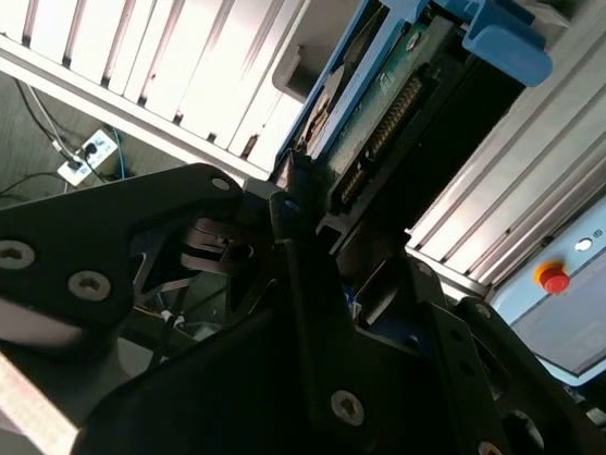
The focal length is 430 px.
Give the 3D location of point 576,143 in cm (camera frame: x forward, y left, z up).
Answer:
(45.7, -29.4, 9.1)

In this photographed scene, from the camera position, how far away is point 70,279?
0.069m

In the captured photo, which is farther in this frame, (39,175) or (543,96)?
(39,175)

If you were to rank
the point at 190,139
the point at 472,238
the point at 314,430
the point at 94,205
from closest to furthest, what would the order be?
1. the point at 314,430
2. the point at 94,205
3. the point at 190,139
4. the point at 472,238

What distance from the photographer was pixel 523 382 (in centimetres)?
10.0

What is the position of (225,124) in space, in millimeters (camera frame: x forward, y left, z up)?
(464, 83, 111)

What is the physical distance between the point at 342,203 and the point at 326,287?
3.6 centimetres

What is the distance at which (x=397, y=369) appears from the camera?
0.279 ft

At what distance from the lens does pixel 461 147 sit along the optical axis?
10.6 centimetres

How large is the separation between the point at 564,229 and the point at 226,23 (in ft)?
1.405

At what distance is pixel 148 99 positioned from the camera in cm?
45.1

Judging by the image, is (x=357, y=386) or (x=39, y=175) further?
(x=39, y=175)

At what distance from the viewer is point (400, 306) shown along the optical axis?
0.115m

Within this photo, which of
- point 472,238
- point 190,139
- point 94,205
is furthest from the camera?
point 472,238

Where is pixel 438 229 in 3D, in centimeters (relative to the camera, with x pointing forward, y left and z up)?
(52.4, -16.6, -0.2)

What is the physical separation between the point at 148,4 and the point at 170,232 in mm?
389

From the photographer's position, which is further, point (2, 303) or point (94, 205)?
point (94, 205)

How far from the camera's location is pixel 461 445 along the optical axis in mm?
68

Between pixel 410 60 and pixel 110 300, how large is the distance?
95mm

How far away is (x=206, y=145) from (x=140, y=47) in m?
0.115

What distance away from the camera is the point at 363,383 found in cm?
7.2

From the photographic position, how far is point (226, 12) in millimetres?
403

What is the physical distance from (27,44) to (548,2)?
0.496 metres
